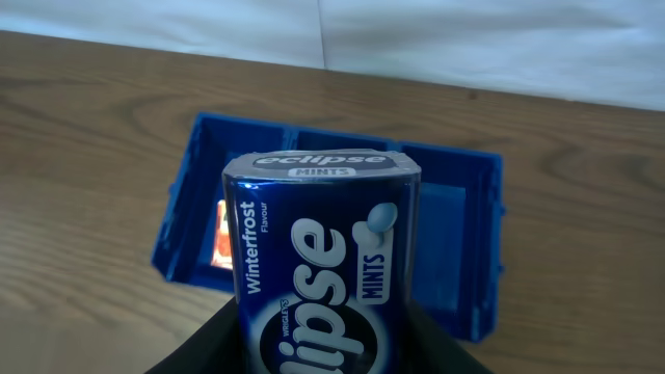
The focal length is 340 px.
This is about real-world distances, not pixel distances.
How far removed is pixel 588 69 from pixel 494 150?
0.121m

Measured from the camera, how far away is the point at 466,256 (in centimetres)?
34.6

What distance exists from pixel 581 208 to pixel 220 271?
0.401 meters

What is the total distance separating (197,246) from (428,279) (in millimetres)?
247

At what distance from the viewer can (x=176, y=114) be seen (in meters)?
0.439

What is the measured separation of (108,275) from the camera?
37.6 cm

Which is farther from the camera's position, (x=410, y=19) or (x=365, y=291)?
(x=410, y=19)

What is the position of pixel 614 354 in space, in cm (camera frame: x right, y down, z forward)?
(27.8, 16.1, 33.1)

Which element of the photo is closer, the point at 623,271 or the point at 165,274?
the point at 165,274

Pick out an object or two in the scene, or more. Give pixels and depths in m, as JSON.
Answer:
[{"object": "dark blue mint tin", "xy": [323, 249], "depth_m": 0.067}]

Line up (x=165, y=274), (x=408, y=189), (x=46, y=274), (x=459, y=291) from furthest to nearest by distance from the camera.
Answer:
1. (x=46, y=274)
2. (x=459, y=291)
3. (x=165, y=274)
4. (x=408, y=189)

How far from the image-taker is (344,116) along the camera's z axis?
0.427 metres

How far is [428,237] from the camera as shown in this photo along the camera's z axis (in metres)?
0.372

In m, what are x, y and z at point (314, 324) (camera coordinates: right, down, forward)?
(-0.003, 0.028, 0.071)

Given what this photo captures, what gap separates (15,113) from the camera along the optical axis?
44.9 cm

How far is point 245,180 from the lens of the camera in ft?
0.212

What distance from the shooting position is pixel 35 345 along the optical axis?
1.165 feet

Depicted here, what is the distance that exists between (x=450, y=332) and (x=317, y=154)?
0.976 feet
